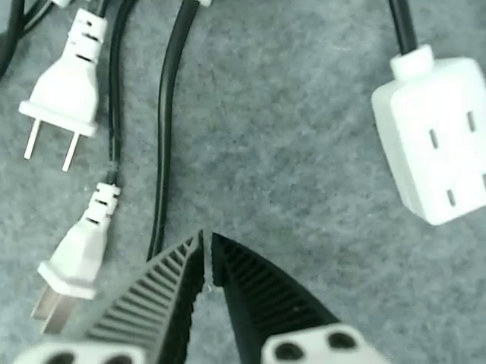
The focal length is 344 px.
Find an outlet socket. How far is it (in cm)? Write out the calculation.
Position in the image: (440, 133)
Opposite edges: (428, 45), (428, 222)
Size in the image = 222 - 45 = 177 px
Actual size ≈ 5.3 cm
Depth = focal length * actual size / size in the image = 344 * 5.3 / 177 = 10.3 cm
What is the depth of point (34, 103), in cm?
10.3
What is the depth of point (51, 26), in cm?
10.6
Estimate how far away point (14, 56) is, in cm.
10.7
